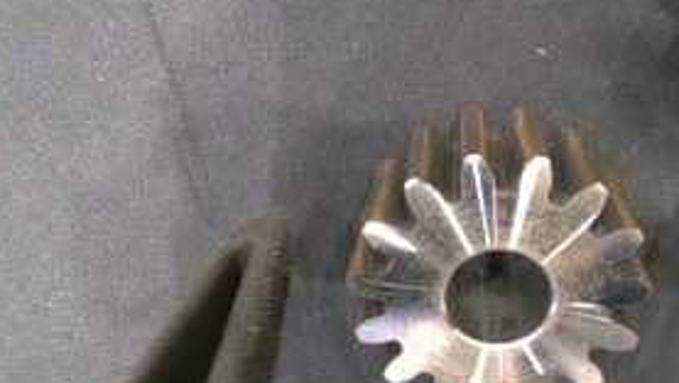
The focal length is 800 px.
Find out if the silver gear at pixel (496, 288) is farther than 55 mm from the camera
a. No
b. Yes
b
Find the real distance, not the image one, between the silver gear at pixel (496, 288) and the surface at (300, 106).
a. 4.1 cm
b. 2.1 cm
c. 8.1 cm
a
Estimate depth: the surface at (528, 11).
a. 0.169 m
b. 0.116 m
b
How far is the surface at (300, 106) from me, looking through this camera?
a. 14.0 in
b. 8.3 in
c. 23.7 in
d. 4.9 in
d
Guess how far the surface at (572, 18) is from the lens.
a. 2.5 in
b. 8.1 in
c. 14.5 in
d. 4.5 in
d
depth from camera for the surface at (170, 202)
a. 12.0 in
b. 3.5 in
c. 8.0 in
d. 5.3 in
d
